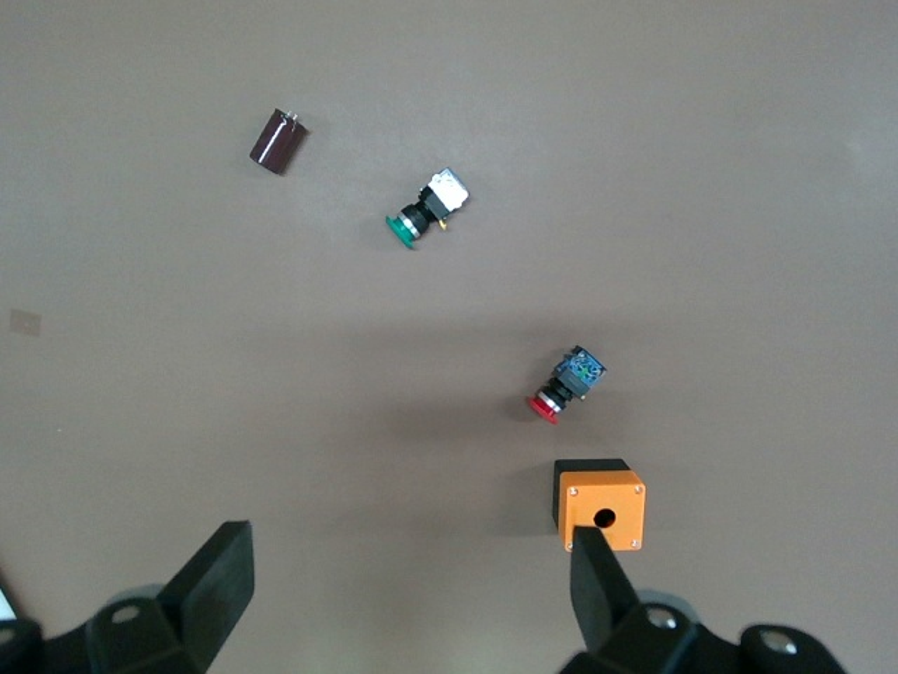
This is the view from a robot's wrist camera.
How far should the hand move laterally to line up with the orange box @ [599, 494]? Reply in plain English.
Answer: The left-right offset of the orange box with respect to the end effector is 157 mm to the right.
Where is the maroon cylinder relative to my fingertips, in my own frame? Reply in plain English.
Answer: For the tool tip to get to the maroon cylinder, move it 140 mm to the left, 204 mm up and 355 mm forward.
